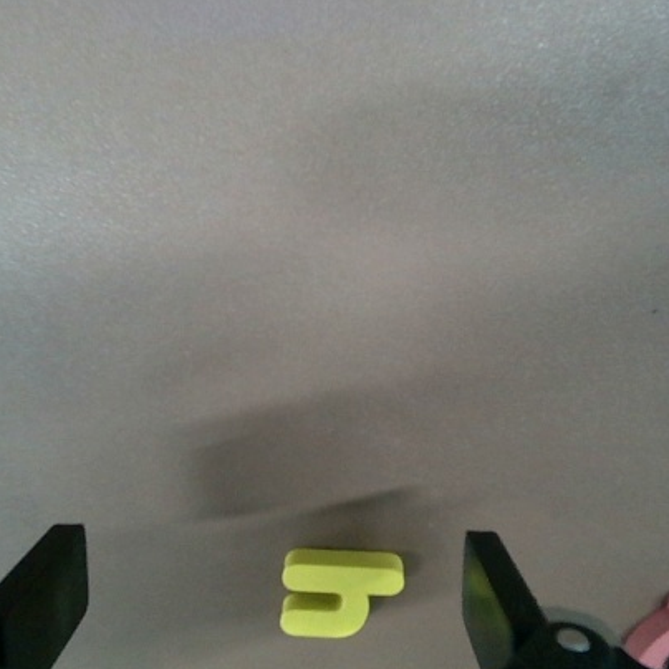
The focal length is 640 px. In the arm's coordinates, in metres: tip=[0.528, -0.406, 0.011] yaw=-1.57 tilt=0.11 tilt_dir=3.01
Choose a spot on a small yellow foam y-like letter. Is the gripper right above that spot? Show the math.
Small yellow foam y-like letter: at (332, 583)
Going straight down, the gripper lands at: (280, 525)
Gap right in the image ~ 0.014 m
Gap up in the image ~ -0.014 m
Image right, in the arm's axes = (cos(yaw), sin(yaw)) = (cos(-1.57), sin(-1.57)) = (0.001, -1.000)
Image up, in the arm's axes = (-sin(yaw), cos(yaw)) = (1.000, 0.001)
Move = gap right * image right + gap up * image up = 0.014 * (0.001, -1.000) + (-0.014) * (1.000, 0.001) = (-0.014, -0.014) m
Target = tip + move = (0.528, -0.406) + (-0.014, -0.014) = (0.514, -0.420) m
Length of the move = sqrt((-0.014)**2 + (-0.014)**2) = 0.01980 m
Lined up (within 0.02 m)? 0.01980 < 0.02, so yes
